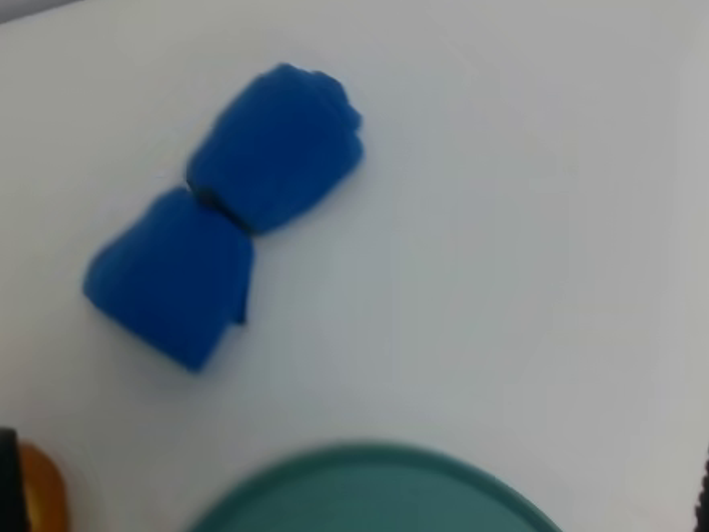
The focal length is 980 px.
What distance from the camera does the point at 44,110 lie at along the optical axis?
568 millimetres

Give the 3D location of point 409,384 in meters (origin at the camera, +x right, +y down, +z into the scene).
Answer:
(0.026, 0.057, 0.468)

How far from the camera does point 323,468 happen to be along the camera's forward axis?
456 mm

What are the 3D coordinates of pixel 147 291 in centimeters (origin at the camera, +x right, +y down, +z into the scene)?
(-9.6, 1.2, 45.3)

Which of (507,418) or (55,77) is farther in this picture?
(55,77)

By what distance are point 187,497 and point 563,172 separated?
0.802 feet

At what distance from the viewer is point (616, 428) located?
1.457ft

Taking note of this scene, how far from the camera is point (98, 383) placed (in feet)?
1.626

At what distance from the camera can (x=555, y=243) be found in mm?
483

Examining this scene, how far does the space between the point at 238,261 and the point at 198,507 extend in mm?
117

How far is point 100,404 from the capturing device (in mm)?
491

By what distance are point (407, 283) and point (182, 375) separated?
12.1 cm

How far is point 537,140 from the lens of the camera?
506mm

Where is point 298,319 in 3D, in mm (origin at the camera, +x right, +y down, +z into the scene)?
(-28, 27, 491)

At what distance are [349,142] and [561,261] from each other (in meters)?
0.119

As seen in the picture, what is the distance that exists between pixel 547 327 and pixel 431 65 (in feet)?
0.532

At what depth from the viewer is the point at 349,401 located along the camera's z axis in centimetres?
47.0

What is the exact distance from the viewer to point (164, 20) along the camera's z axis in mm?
579

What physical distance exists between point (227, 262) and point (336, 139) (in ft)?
0.263
